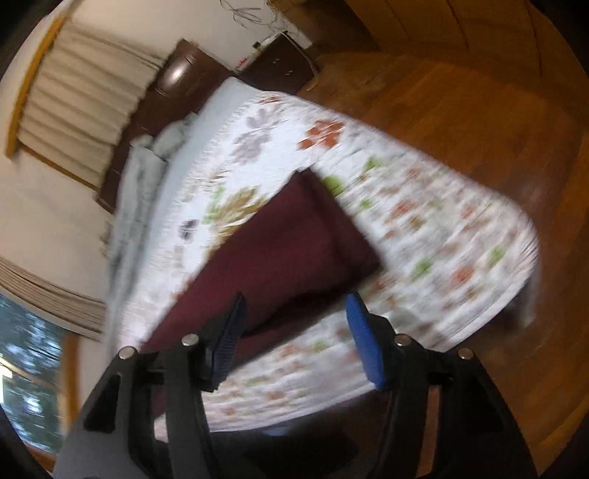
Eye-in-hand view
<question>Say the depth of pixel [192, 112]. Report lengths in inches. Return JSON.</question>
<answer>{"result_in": 60.5}</answer>
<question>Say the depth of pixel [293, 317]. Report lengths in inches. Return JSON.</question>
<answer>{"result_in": 6.9}</answer>
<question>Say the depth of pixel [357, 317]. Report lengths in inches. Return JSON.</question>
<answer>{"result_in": 3.9}</answer>
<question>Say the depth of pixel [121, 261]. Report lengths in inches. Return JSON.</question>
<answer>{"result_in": 45.0}</answer>
